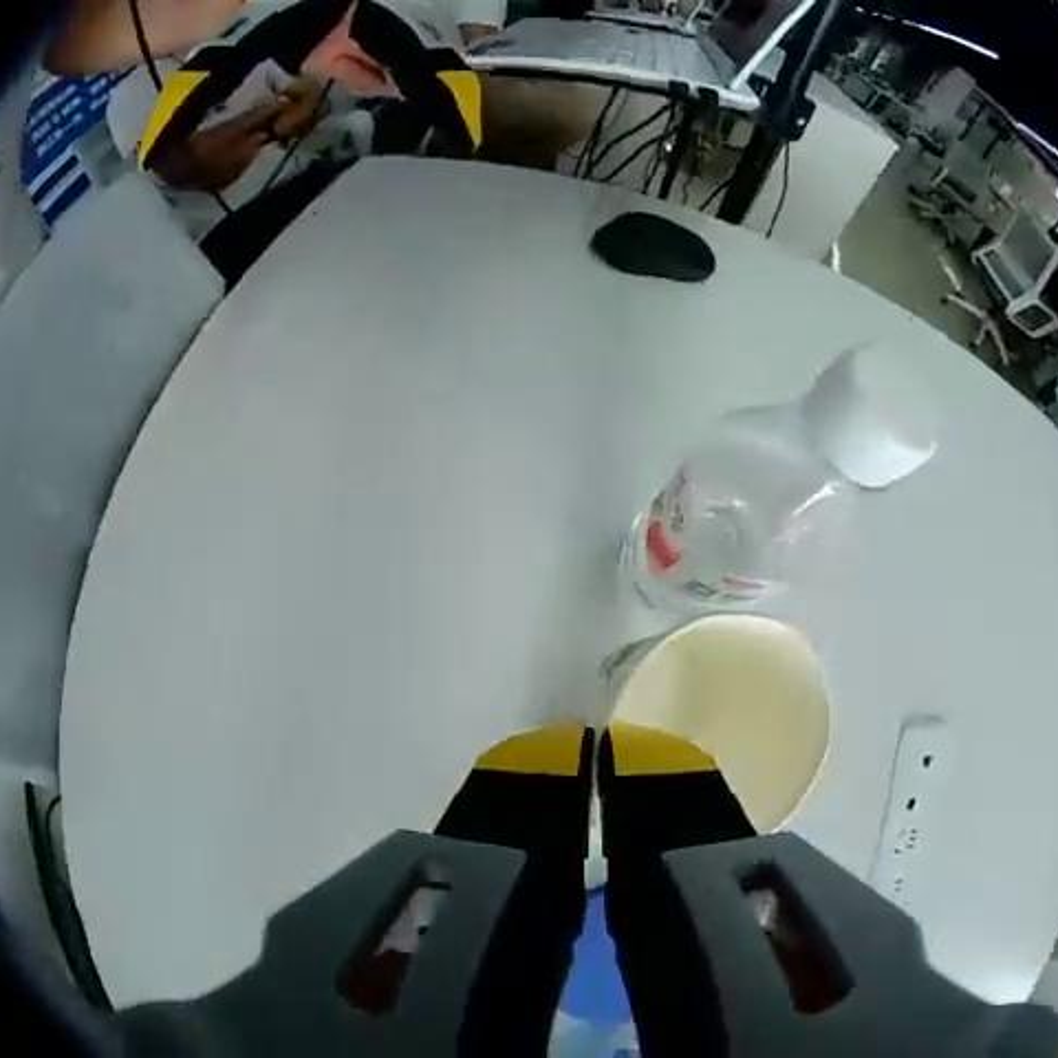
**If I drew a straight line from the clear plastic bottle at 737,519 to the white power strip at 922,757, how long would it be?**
28.0 centimetres.

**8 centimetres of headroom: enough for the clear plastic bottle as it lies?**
Nope.

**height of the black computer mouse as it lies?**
2.8 centimetres.

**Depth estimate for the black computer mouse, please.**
31.8 centimetres.

